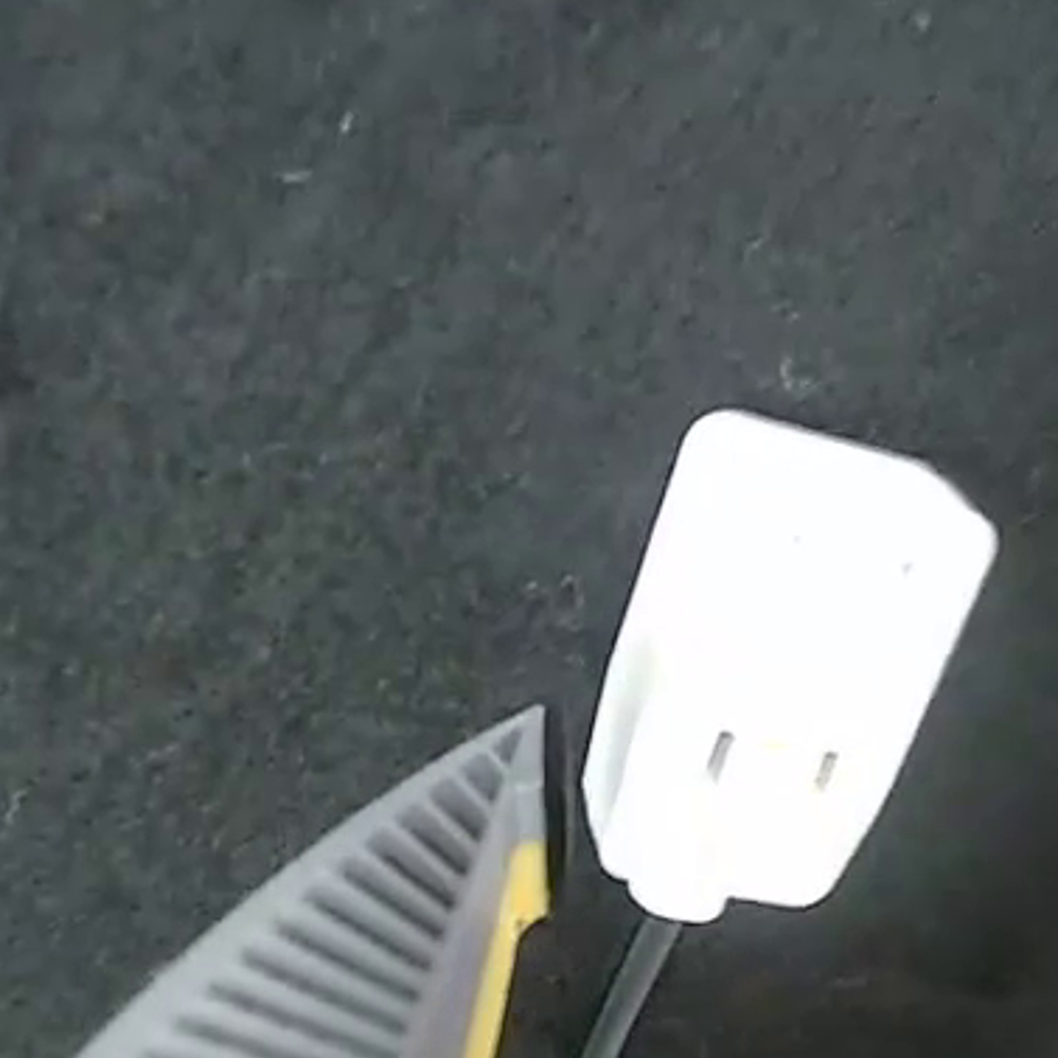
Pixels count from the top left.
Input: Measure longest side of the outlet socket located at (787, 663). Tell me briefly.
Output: Maybe 6 cm.
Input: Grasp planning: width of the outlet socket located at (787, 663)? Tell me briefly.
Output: It measures about 3 cm.
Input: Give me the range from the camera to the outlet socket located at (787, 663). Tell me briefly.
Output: Maybe 13 cm.
